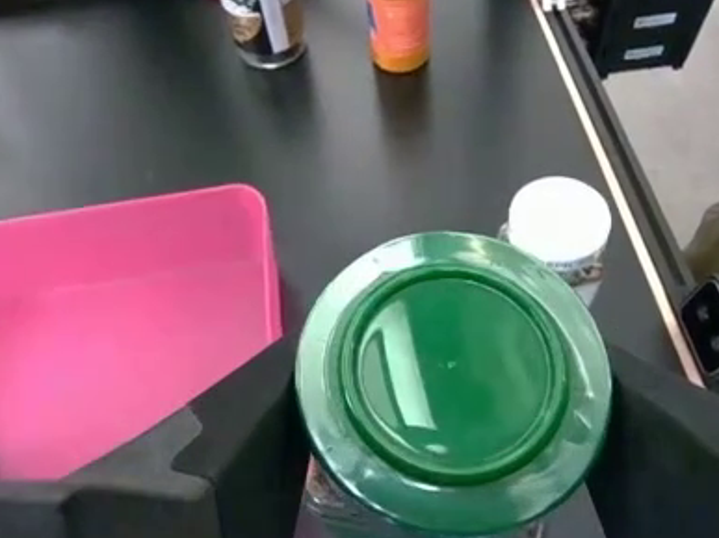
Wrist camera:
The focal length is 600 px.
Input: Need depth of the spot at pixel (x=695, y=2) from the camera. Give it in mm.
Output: 618 millimeters.
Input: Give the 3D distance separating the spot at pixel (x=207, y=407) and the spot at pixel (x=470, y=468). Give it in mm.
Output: 33 millimeters.
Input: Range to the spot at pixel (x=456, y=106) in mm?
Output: 452 millimeters.
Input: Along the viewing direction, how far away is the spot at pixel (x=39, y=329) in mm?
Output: 384 millimeters.
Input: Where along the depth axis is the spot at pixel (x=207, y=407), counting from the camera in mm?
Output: 76 millimeters.
